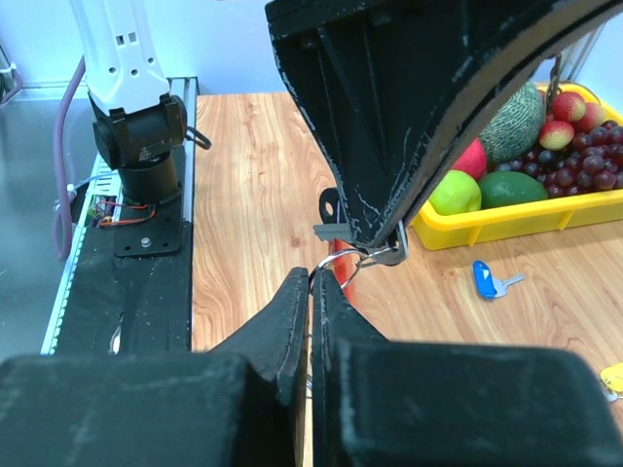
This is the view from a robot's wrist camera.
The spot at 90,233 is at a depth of 469 millimeters.
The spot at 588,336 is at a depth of 416 millimeters.
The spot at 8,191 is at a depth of 510 millimeters.
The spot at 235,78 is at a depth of 745 millimeters.
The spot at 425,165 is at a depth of 118 millimeters.
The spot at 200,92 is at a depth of 754 millimeters.
